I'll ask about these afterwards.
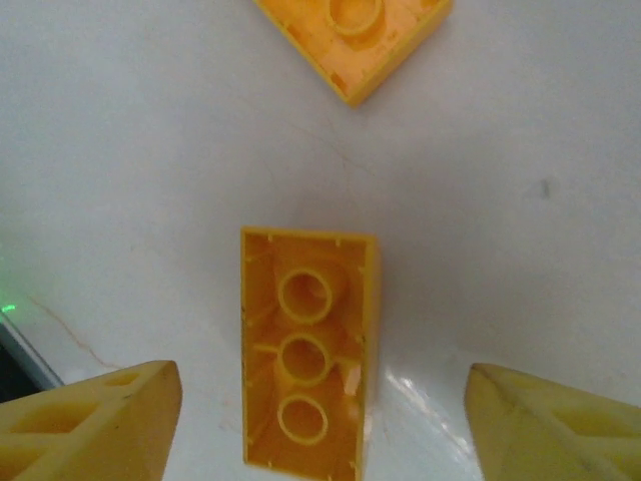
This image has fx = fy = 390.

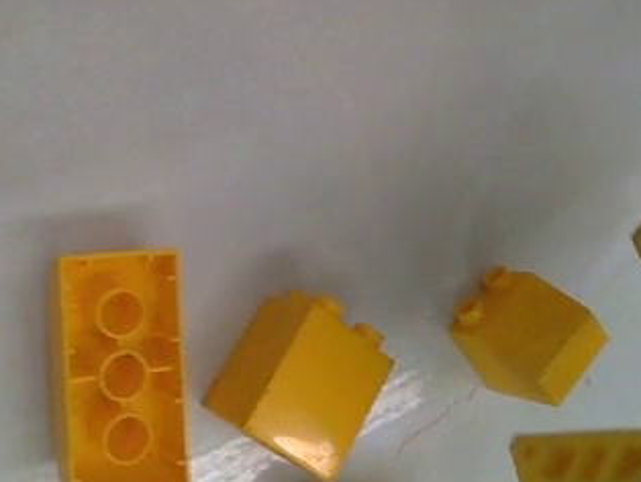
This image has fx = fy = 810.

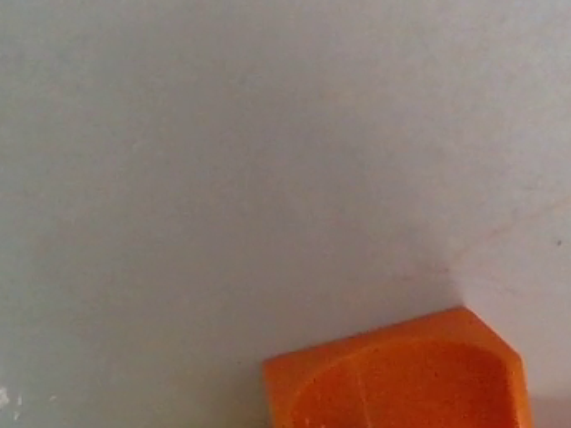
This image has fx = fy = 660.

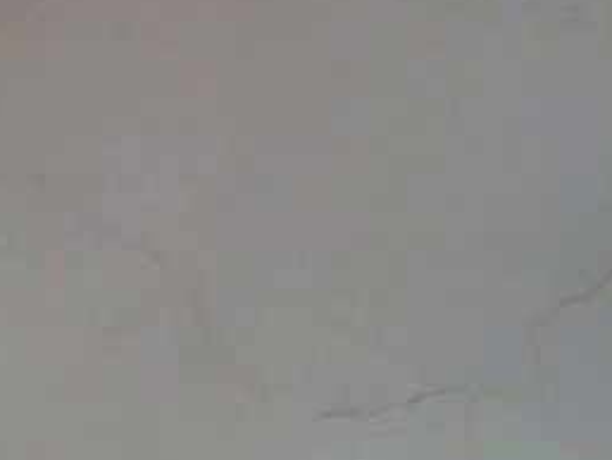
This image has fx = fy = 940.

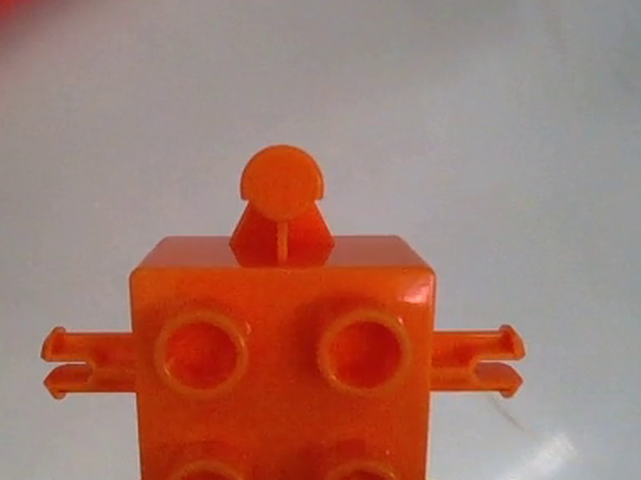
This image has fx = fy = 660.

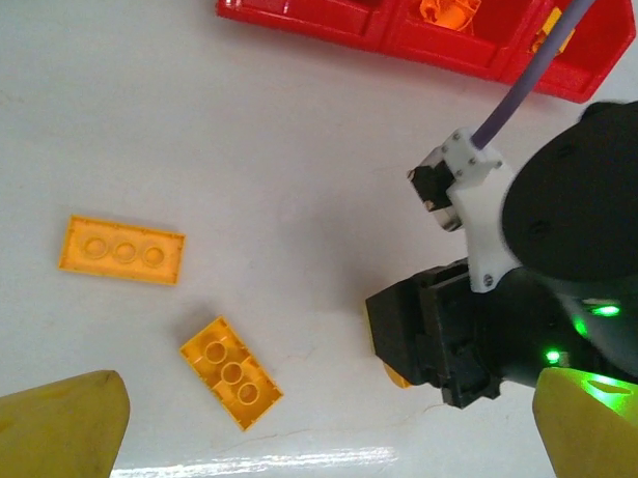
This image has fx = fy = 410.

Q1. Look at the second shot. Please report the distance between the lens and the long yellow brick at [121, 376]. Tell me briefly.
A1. Approximately 0.205 metres.

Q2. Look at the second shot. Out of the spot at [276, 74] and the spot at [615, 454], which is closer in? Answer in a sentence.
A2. That's the spot at [615, 454].

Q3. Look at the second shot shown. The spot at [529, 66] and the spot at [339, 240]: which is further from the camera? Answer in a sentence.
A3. The spot at [529, 66] sits farther back.

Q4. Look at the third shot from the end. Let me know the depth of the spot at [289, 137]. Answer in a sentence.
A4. It's 0.224 metres away.

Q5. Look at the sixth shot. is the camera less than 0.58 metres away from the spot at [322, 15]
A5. yep

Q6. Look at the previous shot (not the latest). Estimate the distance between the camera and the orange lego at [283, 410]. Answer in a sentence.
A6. It's about 0.070 metres away.

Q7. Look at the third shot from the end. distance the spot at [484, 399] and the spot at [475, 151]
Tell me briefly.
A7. Best guess: 0.053 metres.

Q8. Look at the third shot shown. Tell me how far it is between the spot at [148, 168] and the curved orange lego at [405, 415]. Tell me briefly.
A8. Just about 0.048 metres.

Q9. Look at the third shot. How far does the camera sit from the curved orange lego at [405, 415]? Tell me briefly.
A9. About 0.088 metres from the camera.

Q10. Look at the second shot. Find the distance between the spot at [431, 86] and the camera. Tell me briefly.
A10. Estimated at 0.277 metres.

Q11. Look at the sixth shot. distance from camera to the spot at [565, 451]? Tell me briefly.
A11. 0.083 metres or so.

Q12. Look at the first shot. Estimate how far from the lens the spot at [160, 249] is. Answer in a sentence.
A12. The camera is 0.127 metres from the spot at [160, 249].

